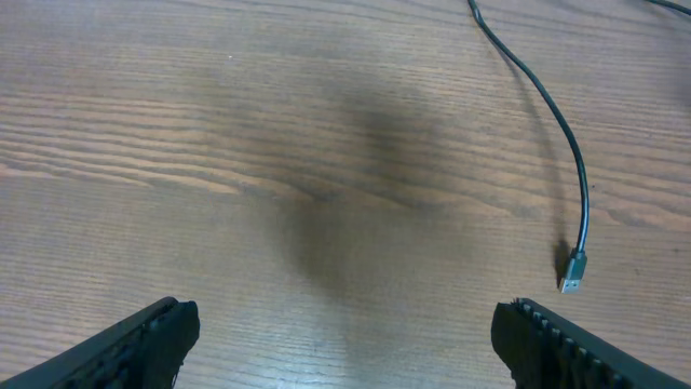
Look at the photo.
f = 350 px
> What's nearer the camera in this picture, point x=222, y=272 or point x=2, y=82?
point x=222, y=272
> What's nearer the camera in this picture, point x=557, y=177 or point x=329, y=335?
point x=329, y=335
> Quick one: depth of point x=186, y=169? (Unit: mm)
296 millimeters
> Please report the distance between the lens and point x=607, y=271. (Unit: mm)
268 millimeters
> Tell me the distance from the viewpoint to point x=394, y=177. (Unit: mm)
293 millimeters
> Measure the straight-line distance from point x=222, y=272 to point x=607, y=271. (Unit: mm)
296 millimeters
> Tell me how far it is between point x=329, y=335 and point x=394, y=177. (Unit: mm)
133 millimeters
